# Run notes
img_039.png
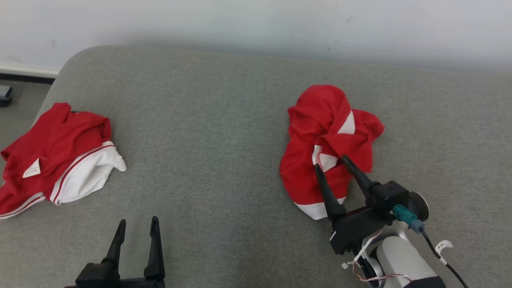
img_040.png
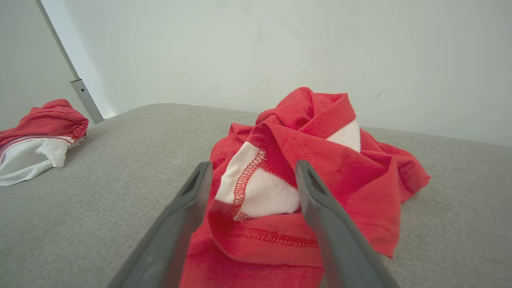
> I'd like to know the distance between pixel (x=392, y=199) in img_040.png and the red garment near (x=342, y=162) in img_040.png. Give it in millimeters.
about 37 millimetres
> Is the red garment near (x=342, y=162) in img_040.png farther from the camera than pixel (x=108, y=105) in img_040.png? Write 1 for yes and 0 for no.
0
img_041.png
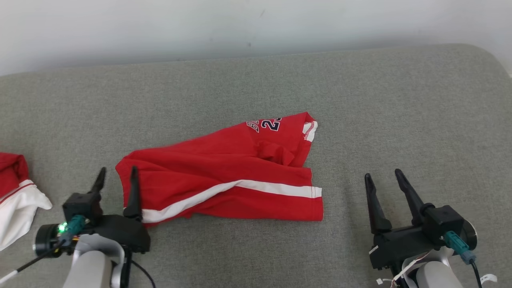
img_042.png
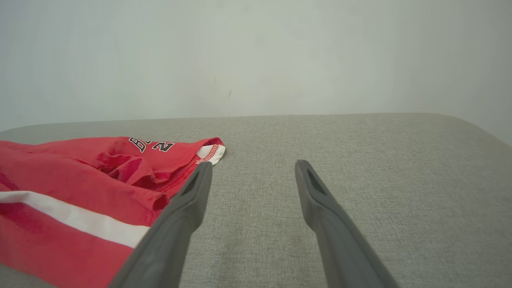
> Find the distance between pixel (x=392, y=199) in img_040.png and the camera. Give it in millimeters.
about 121 millimetres
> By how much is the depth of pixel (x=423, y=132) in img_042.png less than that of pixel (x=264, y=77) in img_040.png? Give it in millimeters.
234 millimetres
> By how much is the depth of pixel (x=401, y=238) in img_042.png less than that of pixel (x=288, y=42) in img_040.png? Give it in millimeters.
324 millimetres
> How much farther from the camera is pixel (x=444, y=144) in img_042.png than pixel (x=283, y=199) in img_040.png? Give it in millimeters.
150 millimetres
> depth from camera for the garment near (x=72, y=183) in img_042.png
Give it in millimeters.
about 189 millimetres
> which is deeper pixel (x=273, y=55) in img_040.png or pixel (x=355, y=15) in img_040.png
pixel (x=273, y=55) in img_040.png
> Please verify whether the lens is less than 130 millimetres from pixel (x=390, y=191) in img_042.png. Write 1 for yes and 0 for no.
0
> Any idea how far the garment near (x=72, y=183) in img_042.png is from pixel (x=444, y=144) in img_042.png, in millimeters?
about 447 millimetres
